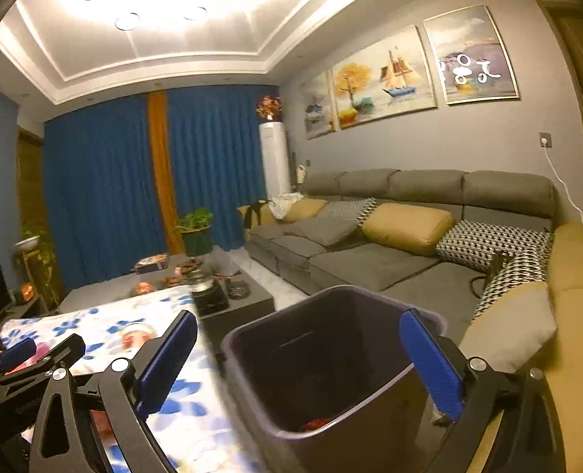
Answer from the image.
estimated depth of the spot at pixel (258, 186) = 3.6 m
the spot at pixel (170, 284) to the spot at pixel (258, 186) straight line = 2.6 m
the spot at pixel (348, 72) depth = 2.1 m
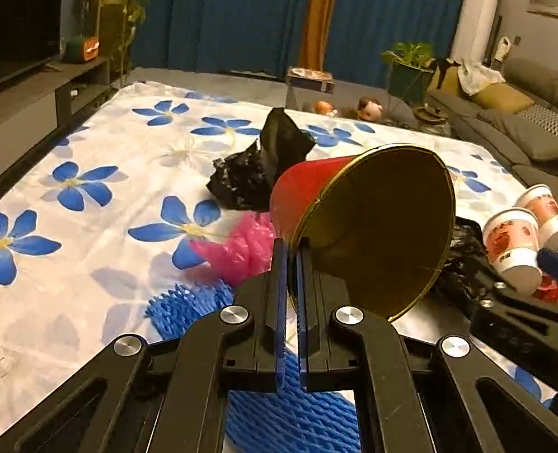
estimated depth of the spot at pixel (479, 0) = 2.3 m
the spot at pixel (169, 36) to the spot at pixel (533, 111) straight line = 3.2 m
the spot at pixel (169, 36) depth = 2.8 m
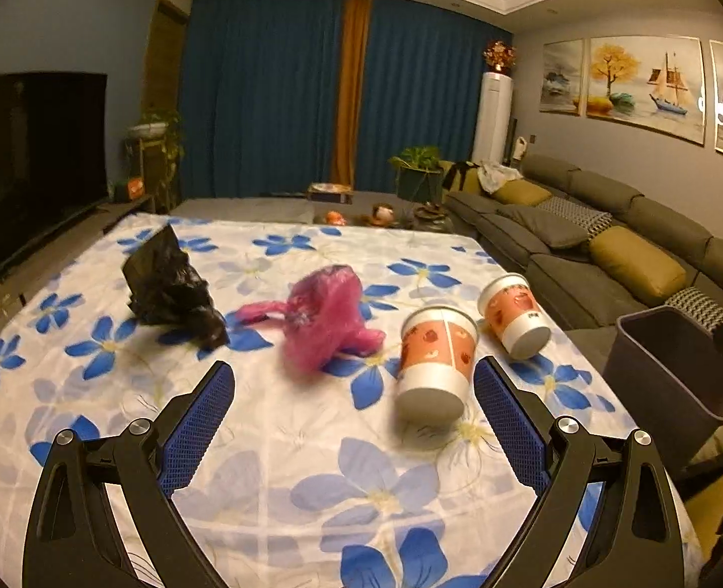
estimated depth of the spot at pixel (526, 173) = 2.4 m
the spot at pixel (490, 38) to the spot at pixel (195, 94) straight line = 3.4 m
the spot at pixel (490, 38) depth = 2.4 m
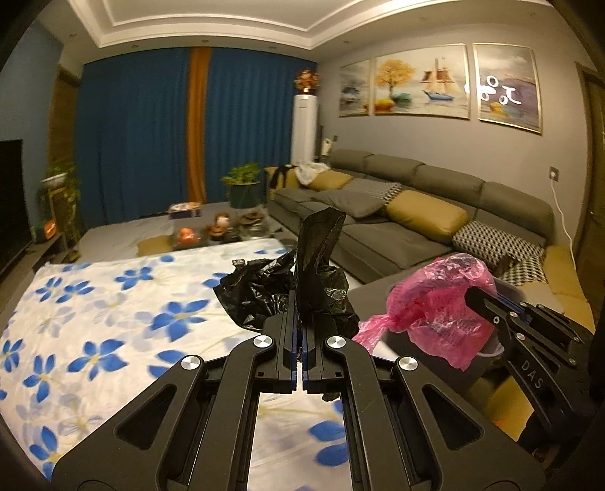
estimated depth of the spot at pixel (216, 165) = 3.0 m
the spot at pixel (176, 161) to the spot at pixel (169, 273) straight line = 2.9 m
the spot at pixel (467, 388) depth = 0.2 m
